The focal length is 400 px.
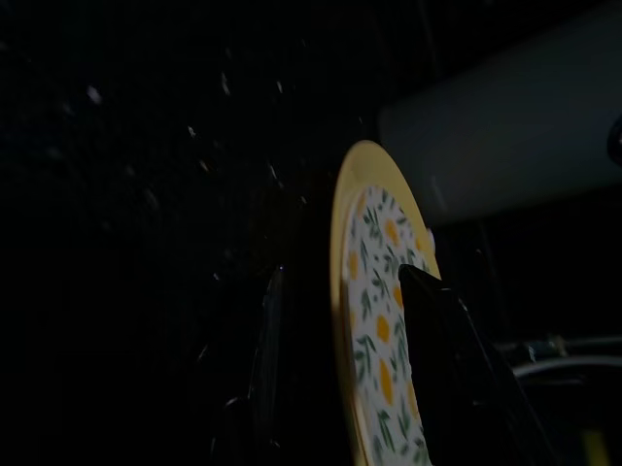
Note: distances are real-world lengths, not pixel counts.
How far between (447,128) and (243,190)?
0.672ft

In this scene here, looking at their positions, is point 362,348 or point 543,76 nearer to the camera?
point 362,348

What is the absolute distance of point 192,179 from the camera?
0.112m

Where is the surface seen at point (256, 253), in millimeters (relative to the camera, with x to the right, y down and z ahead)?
(-20, 7, 134)

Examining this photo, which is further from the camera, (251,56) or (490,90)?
(490,90)

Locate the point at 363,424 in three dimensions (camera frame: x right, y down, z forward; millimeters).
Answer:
(15, 56, 116)

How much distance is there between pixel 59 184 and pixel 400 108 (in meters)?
0.277

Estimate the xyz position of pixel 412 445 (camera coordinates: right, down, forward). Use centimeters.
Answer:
(4.2, 9.1, 16.8)

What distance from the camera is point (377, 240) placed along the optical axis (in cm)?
20.3

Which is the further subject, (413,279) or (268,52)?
(268,52)

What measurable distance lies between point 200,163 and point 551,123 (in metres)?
0.240

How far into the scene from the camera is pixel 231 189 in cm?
12.8

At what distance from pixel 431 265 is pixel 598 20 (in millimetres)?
184

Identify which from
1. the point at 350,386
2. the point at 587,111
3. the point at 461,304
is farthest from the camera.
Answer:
the point at 587,111

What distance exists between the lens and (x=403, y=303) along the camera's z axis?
0.103 meters

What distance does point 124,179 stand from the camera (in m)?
0.092

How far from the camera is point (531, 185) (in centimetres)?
28.3

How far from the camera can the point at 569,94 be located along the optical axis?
24.7 centimetres

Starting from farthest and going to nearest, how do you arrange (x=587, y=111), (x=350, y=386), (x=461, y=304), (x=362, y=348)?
1. (x=587, y=111)
2. (x=362, y=348)
3. (x=350, y=386)
4. (x=461, y=304)

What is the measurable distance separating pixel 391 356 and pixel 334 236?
7.7cm

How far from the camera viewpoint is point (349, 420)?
115mm

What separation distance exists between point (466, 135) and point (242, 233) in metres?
0.214

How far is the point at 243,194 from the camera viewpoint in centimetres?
13.3
